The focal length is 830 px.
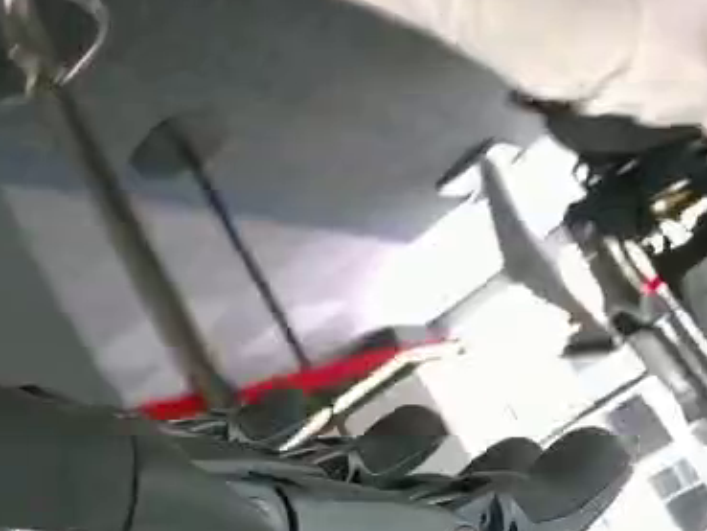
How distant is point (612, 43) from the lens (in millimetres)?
628

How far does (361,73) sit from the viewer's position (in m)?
2.639

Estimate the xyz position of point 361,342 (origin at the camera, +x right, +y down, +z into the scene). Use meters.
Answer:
(0.062, 0.554, 6.048)

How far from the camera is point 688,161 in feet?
5.915

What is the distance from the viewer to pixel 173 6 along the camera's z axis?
1.895 meters

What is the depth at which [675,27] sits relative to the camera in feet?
2.075

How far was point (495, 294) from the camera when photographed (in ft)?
21.222

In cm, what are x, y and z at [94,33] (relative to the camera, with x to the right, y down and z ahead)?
(-55.6, -50.1, 179.8)

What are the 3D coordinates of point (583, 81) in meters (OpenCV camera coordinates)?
(0.182, -0.146, 0.649)

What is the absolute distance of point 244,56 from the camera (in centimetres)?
221.4

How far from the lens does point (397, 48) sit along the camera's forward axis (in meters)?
2.633

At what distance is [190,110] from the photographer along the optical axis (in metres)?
2.305
